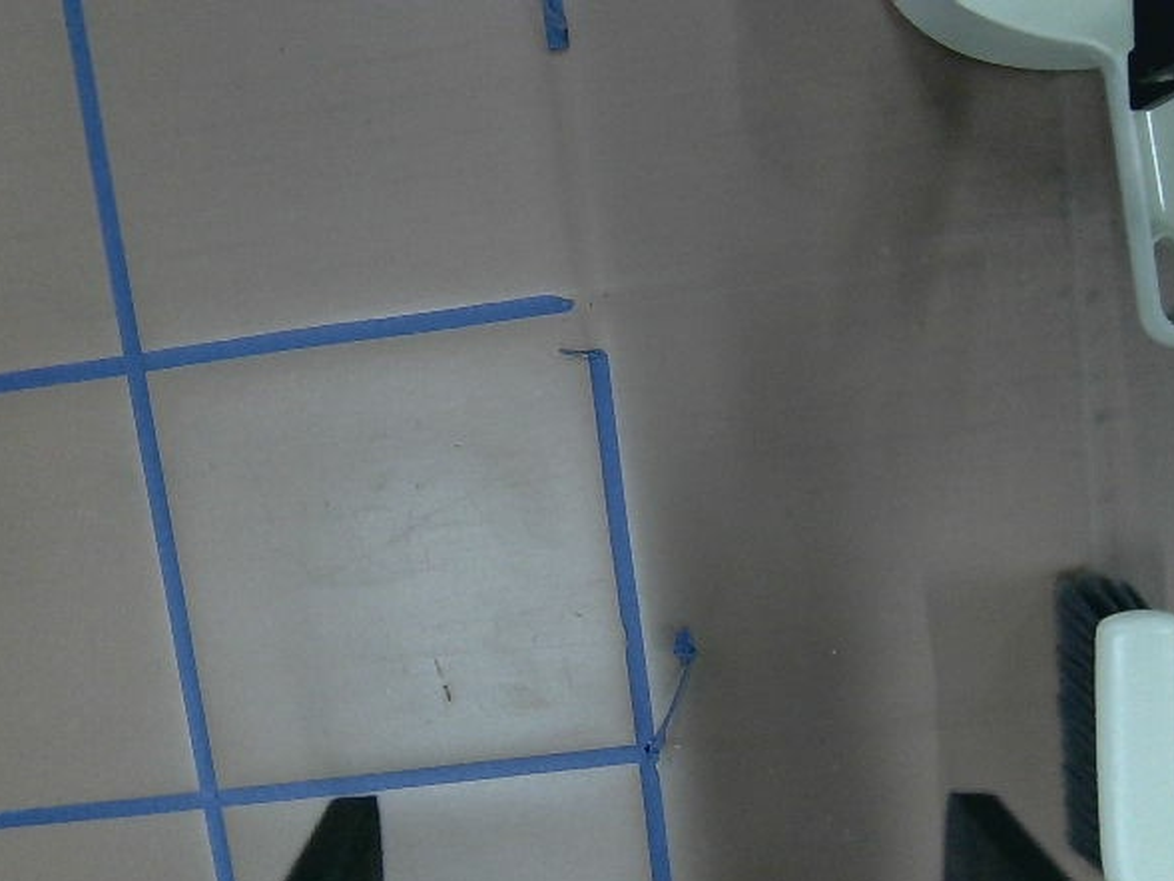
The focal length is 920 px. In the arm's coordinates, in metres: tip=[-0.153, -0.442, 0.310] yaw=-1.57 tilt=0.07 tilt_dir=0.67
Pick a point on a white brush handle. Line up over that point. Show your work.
White brush handle: pixel (1141, 702)
Going straight down, the gripper lands at: (655, 556)
Gap right in the image ≈ 0.219 m
Gap up in the image ≈ -0.062 m
Image right, in the arm's axes = (cos(yaw), sin(yaw)) = (cos(-1.57), sin(-1.57)) = (0.001, -1.000)
Image up, in the arm's axes = (-sin(yaw), cos(yaw)) = (1.000, 0.001)
Move = gap right × image right + gap up × image up = 0.219 × (0.001, -1.000) + (-0.062) × (1.000, 0.001) = (-0.062, -0.219) m
Goal = tip + move = (-0.153, -0.442) + (-0.062, -0.219) = (-0.215, -0.661) m
Distance to move = √((-0.062)² + (-0.219)²) = 0.228 m
Lined up before moving (within 0.02 m)? 0.228 ≥ 0.02, so no
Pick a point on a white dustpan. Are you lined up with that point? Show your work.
White dustpan: pixel (1035, 34)
Going straight down, the gripper lands at: (655, 556)
Gap right in the image ≈ 0.184 m
Gap up in the image ≈ 0.251 m
Image right, in the arm's axes = (cos(yaw), sin(yaw)) = (cos(-1.57), sin(-1.57)) = (0.001, -1.000)
Image up, in the arm's axes = (-sin(yaw), cos(yaw)) = (1.000, 0.001)
Move = gap right × image right + gap up × image up = 0.184 × (0.001, -1.000) + 0.251 × (1.000, 0.001) = (0.251, -0.184) m
Goal = tip + move = (-0.153, -0.442) + (0.251, -0.184) = (0.098, -0.626) m
Distance to move = √(0.251² + (-0.184)²) = 0.311 m
Lined up (within 0.02 m)? 0.311 ≥ 0.02, so no
